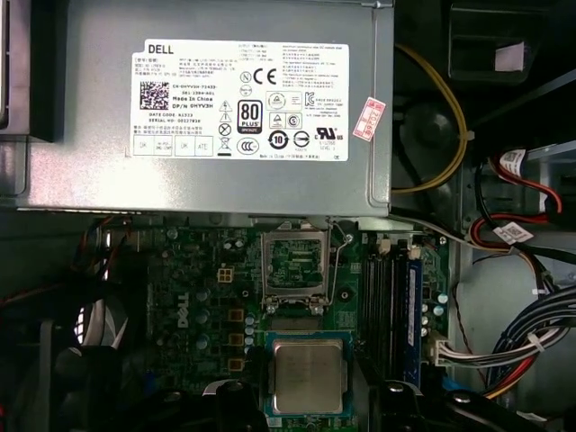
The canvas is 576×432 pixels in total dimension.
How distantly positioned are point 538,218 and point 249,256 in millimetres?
189

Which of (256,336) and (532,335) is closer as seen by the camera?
(532,335)

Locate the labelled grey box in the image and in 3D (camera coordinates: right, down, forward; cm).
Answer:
[90,108], at (-7.0, -4.0, 12.5)

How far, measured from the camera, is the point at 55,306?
14.2 cm

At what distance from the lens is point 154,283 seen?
0.27 m

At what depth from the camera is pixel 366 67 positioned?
0.421ft

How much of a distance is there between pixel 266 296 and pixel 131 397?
106 mm

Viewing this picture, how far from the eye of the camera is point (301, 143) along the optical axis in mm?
128

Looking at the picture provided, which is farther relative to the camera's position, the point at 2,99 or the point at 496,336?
the point at 496,336

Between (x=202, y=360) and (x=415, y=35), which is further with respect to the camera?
(x=202, y=360)

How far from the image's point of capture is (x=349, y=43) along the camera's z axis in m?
0.13

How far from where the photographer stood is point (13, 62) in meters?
0.11

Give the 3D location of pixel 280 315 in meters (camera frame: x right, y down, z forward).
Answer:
(-0.006, 0.072, 0.268)

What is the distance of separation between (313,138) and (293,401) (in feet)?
0.36

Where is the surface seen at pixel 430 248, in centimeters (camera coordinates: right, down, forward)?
(10.9, 2.2, 27.3)

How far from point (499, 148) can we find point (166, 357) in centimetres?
27.8

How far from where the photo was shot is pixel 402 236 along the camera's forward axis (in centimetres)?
27.0

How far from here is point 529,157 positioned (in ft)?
0.70
